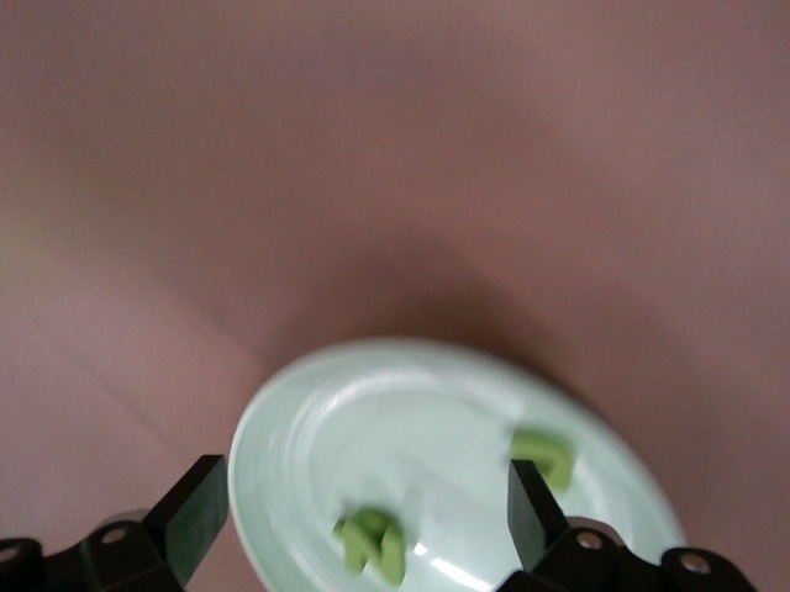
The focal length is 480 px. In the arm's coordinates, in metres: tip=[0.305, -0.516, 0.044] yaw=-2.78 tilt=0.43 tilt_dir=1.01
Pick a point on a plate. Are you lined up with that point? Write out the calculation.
Plate: at (399, 426)
Going straight down, the gripper lands at: (408, 417)
Gap right in the picture ~ -0.004 m
Gap up in the picture ~ -0.006 m
Picture right, in the arm's axes = (cos(yaw), sin(yaw)) = (cos(-2.78), sin(-2.78)) = (-0.935, -0.354)
Picture up, in the arm's axes = (-sin(yaw), cos(yaw)) = (0.354, -0.935)
Move = gap right * picture right + gap up * picture up = -0.004 * (-0.935, -0.354) + (-0.006) * (0.354, -0.935) = (0.002, 0.007) m
Goal = tip + move = (0.305, -0.516) + (0.002, 0.007) = (0.307, -0.509) m
Length of the move = sqrt(0.002**2 + 0.007**2) = 0.007 m
Lined up (within 0.02 m)? 0.007 < 0.02, so yes
